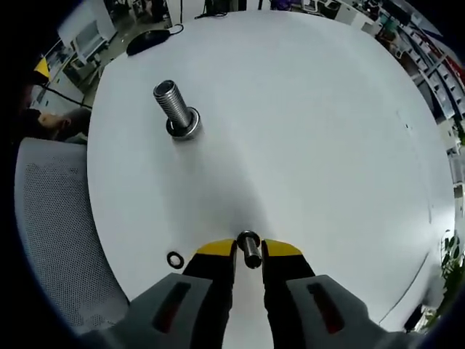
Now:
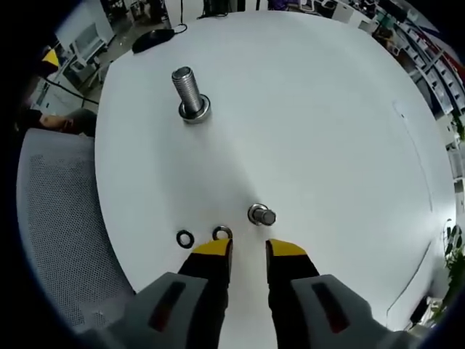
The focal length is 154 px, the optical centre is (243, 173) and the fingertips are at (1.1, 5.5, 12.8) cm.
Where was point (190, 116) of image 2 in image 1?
[179, 133]
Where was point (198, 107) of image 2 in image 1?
[187, 122]
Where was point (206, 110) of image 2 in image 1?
[196, 124]
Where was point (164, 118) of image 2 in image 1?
[154, 130]
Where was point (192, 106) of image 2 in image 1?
[180, 122]
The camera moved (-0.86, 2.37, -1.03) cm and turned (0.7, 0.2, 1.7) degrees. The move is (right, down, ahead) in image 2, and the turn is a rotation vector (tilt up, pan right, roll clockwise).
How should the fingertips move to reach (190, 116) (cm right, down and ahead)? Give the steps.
Same point in image 1: (179, 133)
Lens distortion: too large to triangulate
Depth by eye: about 14.8 cm
Right of the camera: about -5.6 cm
Down from the camera: about -6.0 cm
From the fingertips = (right, down, depth) - fingertips = (-5.6, -6.0, 14.8) - (1.1, 5.5, 12.8) = (-6.7, -11.5, 2.0) cm
Between the fingers? no
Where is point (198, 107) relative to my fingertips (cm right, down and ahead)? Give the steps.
Same point in image 1: (187, 122)
Lens distortion: too large to triangulate
Depth by eye: about 14.4 cm
Right of the camera: about -4.7 cm
Down from the camera: about -6.9 cm
From the fingertips = (right, down, depth) - fingertips = (-4.7, -6.9, 14.4) - (1.1, 5.5, 12.8) = (-5.8, -12.4, 1.6) cm
Between the fingers? no
